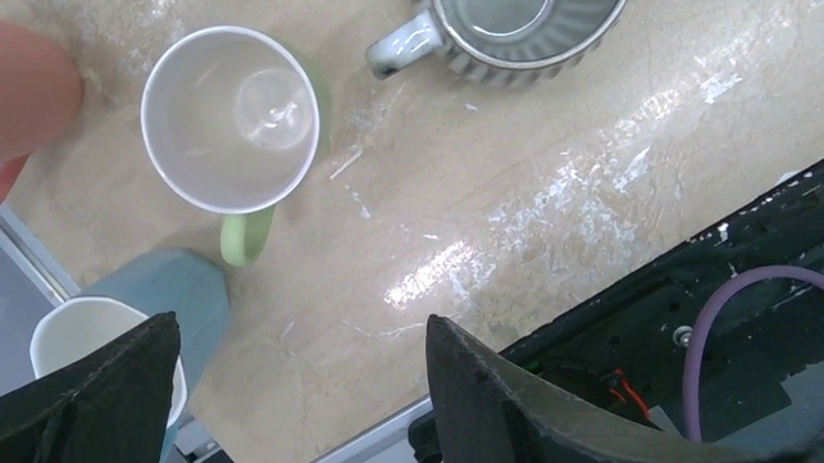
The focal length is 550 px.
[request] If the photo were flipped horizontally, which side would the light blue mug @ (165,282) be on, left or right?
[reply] Right
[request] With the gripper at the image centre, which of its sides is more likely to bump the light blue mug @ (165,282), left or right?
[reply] Left
